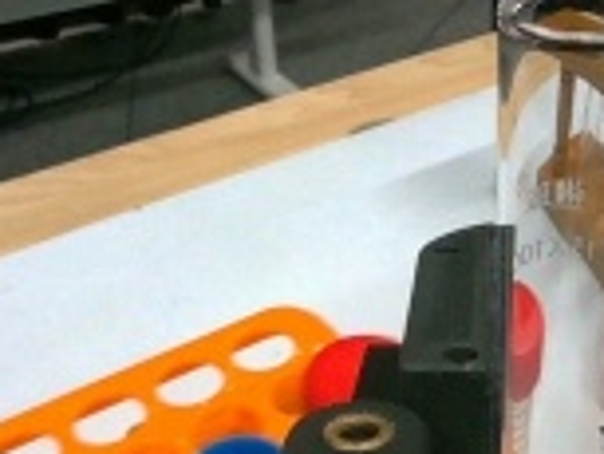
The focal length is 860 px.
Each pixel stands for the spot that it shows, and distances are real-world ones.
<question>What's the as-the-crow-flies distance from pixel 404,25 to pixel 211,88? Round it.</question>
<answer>0.5 m.</answer>
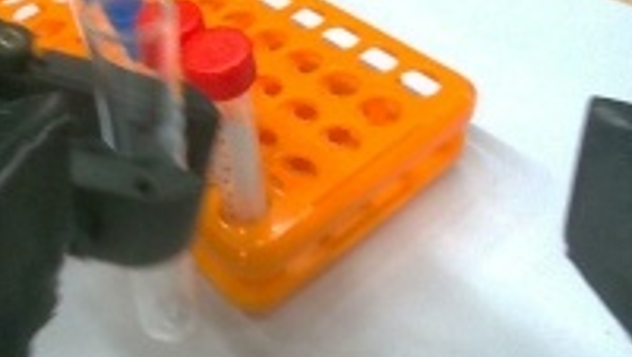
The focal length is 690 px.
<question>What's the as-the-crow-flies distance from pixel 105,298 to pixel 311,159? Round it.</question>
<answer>0.1 m.</answer>
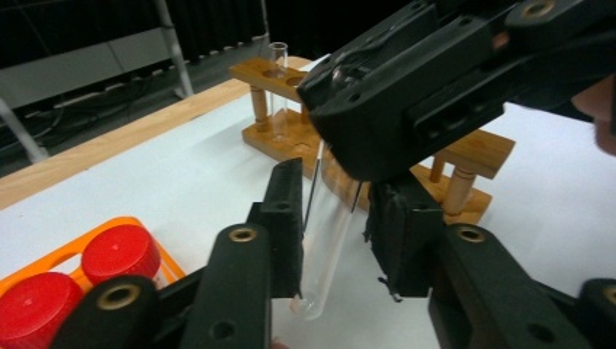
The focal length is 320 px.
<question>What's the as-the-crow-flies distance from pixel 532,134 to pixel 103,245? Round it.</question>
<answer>0.4 m.</answer>
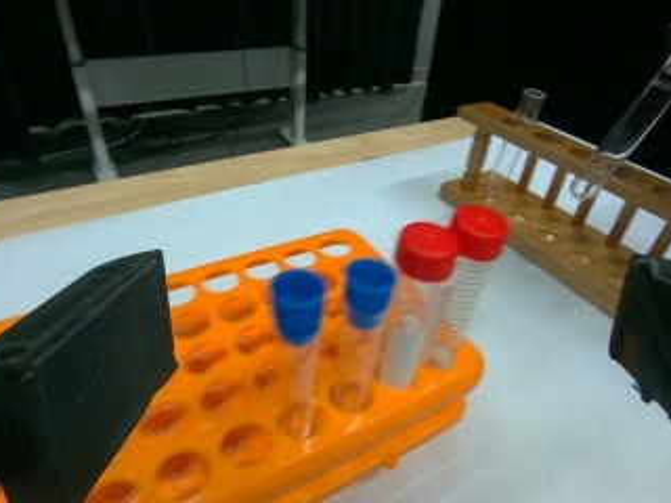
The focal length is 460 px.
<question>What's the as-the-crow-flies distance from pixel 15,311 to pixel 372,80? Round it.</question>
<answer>2.5 m.</answer>
